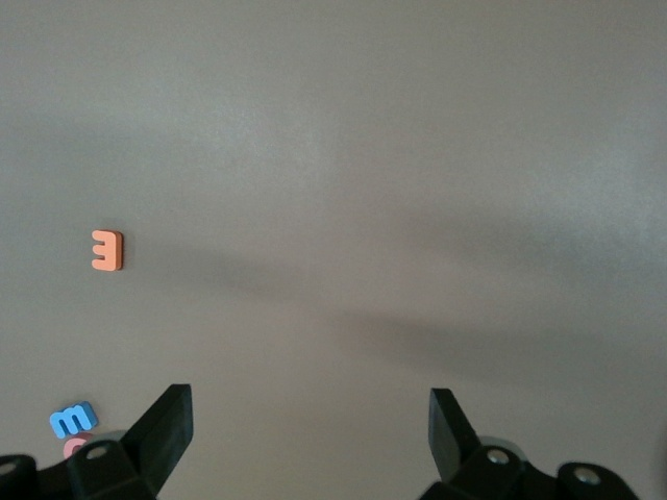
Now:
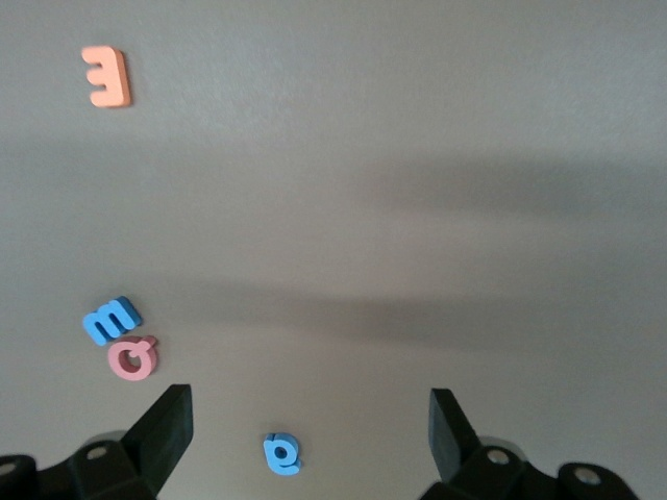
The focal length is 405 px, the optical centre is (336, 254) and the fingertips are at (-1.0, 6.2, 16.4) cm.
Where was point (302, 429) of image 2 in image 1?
out of view
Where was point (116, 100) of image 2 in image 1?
[110, 265]
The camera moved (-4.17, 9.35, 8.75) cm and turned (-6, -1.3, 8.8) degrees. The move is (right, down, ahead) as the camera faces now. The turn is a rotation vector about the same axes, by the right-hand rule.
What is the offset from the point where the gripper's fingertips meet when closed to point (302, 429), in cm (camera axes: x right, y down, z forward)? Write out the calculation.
Match in image 1: out of view, so can't triangulate
Depth ~ 29.8 cm
Right of the camera = (x - centre x) * depth / focal length = (302 - 336) * 29.8 / 405 = -2.5 cm
Down from the camera = (y - centre y) * depth / focal length = (429 - 254) * 29.8 / 405 = 12.9 cm
From the fingertips = (right, down, depth) - fingertips = (-2.5, 12.9, 29.8) - (-1.0, 6.2, 16.4) = (-1.5, 6.7, 13.4) cm
Between the fingers? no
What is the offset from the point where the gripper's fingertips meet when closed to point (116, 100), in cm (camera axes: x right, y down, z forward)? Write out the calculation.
Match in image 1: (110, 265)
Lens distortion: small
Without the rotation = (110, 265) rotated by (6, 1.3, -8.8) degrees = (123, 256)
Disparity in y = 256 - 100 = 156 px
Pixels from centre = 256 - 254 = 2 px
Depth = (focal length * move down - pixels from centre * move ahead) / disparity = (405 * 9.35 - 2 * 8.75) / 156 = (3786.75 - 17.5) / 156 = 3769.25 / 156 = 24.2 cm
Right of the camera ~ -13.3 cm
Down from the camera ~ -9.3 cm
From the fingertips = (right, down, depth) - fingertips = (-13.3, -9.3, 24.2) - (-1.0, 6.2, 16.4) = (-12.3, -15.5, 7.8) cm
Between the fingers? no
